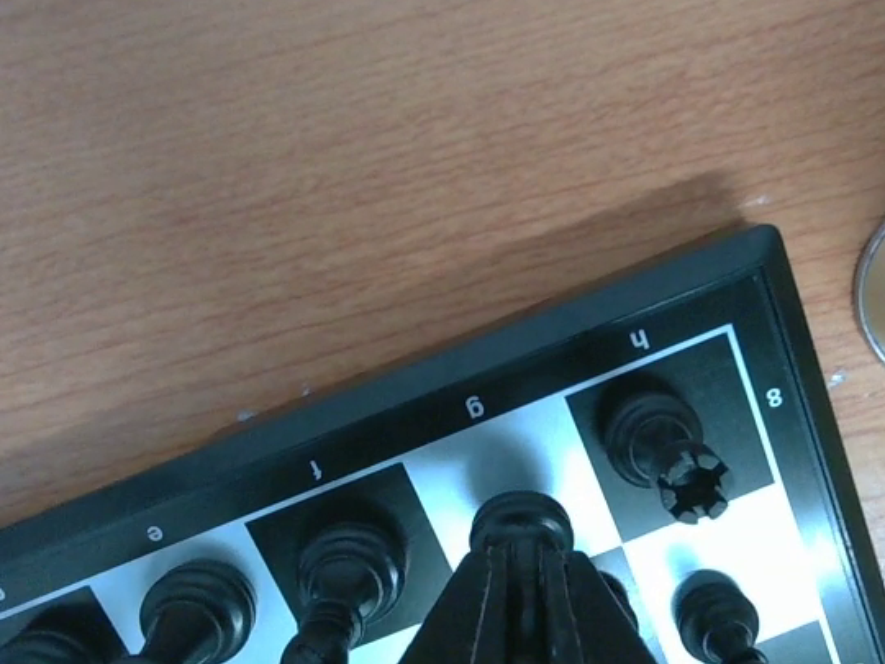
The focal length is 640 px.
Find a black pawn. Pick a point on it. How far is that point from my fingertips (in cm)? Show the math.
Where the fingertips would meet: at (528, 592), depth ≈ 9.5 cm
Black pawn: at (715, 617), depth ≈ 12.0 cm
Forward = object depth - fingertip depth = 12.0 - 9.5 = 2.5 cm
Right of the fingertips ≈ 3.6 cm
Down from the fingertips ≈ 1.4 cm
Total distance = sqrt(forward^2 + right^2 + down^2) = sqrt(2.5^2 + 3.6^2 + 1.4^2) = 4.6 cm
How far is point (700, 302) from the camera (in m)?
0.114
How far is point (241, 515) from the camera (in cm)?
11.7
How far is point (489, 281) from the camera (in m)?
0.128
